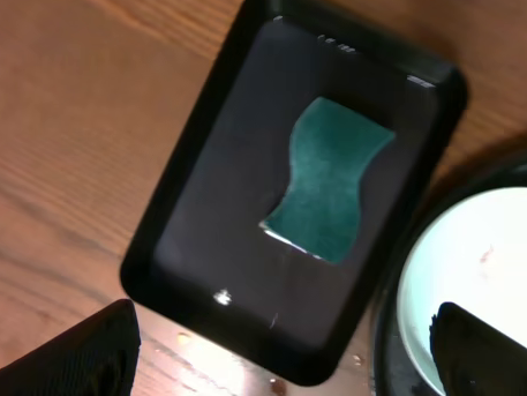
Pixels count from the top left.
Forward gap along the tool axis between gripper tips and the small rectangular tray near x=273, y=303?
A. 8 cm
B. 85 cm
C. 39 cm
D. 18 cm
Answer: D
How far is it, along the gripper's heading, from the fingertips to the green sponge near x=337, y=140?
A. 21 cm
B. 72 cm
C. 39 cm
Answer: A
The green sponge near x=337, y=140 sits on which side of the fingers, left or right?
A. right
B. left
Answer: A
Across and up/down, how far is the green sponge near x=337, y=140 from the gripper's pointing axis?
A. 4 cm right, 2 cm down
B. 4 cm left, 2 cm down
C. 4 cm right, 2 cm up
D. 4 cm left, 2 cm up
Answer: A
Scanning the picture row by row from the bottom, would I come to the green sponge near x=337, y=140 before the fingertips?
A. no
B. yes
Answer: A
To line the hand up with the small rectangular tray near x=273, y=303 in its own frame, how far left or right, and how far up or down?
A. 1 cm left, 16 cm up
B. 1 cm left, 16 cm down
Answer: B
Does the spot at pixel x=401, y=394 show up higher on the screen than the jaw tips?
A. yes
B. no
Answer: B
